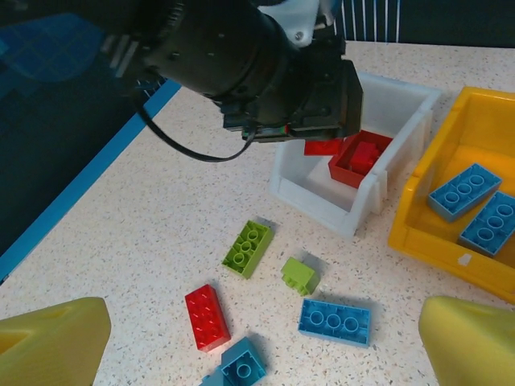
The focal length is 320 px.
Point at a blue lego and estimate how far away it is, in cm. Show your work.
Pixel: (463, 192)
Edge pixels: (436, 212), (490, 172)
Size in the image = √((490 - 436)² + (212 - 172)²) = 67 px
Real size ≈ 6.8 cm
Distance from the camera = focal length · real size / size in the image = 320 · 6.8 / 67 = 32.5 cm
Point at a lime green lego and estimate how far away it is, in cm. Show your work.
Pixel: (244, 256)
Edge pixels: (235, 271), (261, 225)
Size in the image = √((261 - 235)² + (271 - 225)²) = 53 px
Real size ≈ 6.2 cm
Distance from the camera = focal length · real size / size in the image = 320 · 6.2 / 53 = 37.4 cm
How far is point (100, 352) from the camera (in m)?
0.090
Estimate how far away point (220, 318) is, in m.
0.339
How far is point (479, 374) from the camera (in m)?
0.070
